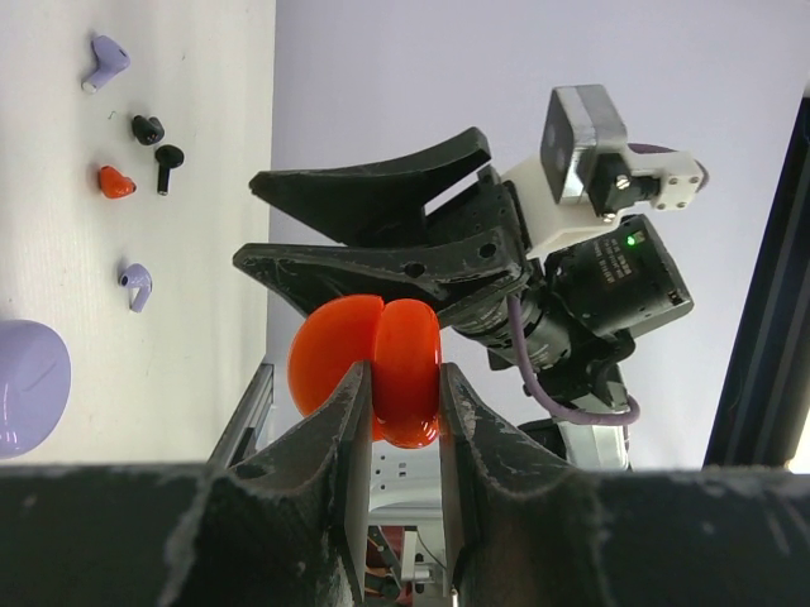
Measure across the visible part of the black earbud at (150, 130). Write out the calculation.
Actual span ~ 1.7 cm
Edges: (132, 130), (163, 130)
Span in pixels = 163 - 132 = 31 px
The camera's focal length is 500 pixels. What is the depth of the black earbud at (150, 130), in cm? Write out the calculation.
Depth = focal length * actual span / span in pixels = 500 * 1.7 / 31 = 27.4 cm
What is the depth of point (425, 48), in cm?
78.7
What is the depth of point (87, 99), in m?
0.232
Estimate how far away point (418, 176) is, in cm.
25.6
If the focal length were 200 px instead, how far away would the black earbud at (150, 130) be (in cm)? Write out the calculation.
Depth = focal length * actual span / span in pixels = 200 * 1.7 / 31 = 11.0 cm
